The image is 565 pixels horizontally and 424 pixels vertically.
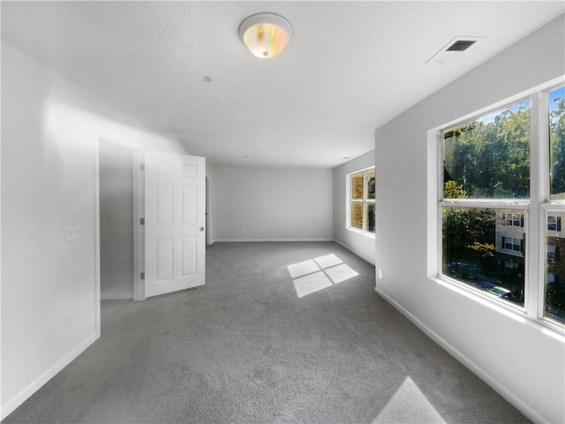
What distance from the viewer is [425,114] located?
7.63 feet

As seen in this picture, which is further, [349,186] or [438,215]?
[349,186]

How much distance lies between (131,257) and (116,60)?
250 cm

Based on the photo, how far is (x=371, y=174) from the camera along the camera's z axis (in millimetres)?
5371

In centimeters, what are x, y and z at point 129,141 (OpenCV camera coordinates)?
(-201, -92, 303)

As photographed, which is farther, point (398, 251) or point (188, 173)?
point (188, 173)

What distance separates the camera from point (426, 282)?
2334mm

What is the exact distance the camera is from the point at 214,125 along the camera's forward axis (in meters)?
3.14

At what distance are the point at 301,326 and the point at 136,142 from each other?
3.41 metres

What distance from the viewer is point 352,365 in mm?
1899

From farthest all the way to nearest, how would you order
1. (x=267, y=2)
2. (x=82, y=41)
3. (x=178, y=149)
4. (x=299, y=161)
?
(x=299, y=161) → (x=178, y=149) → (x=82, y=41) → (x=267, y=2)

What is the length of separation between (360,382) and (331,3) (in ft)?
7.93

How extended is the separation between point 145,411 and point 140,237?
2.24 meters

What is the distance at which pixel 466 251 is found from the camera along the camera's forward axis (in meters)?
2.06

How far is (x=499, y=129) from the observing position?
5.74 feet

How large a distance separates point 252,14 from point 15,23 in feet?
4.43

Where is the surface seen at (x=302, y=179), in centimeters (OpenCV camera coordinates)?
(66, -107, 766)

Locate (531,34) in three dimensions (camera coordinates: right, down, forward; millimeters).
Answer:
(1515, -1081, 1404)

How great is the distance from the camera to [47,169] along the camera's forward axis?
1761mm

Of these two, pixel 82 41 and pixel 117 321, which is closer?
pixel 82 41

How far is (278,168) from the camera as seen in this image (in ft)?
24.5

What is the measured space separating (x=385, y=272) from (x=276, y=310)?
1.56 meters

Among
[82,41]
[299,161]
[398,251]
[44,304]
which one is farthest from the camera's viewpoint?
[299,161]
